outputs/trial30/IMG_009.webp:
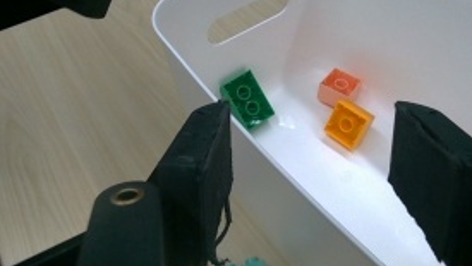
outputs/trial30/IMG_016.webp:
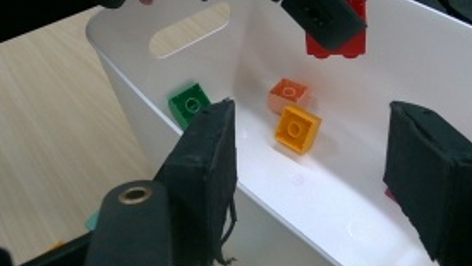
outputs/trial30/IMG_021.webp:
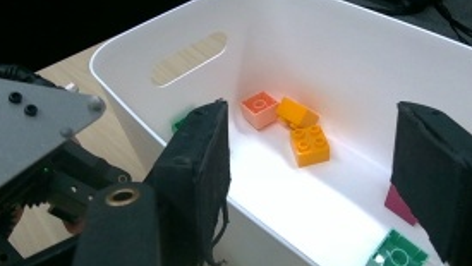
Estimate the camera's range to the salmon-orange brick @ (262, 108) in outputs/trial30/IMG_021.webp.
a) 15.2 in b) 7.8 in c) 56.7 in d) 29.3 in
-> a) 15.2 in
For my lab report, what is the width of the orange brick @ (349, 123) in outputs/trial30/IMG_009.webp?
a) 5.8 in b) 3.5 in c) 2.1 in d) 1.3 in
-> d) 1.3 in
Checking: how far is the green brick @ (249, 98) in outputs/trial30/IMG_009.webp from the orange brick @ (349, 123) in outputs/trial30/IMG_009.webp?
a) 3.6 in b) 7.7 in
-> a) 3.6 in
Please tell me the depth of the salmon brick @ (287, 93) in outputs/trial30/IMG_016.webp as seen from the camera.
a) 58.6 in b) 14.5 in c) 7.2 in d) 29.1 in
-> b) 14.5 in
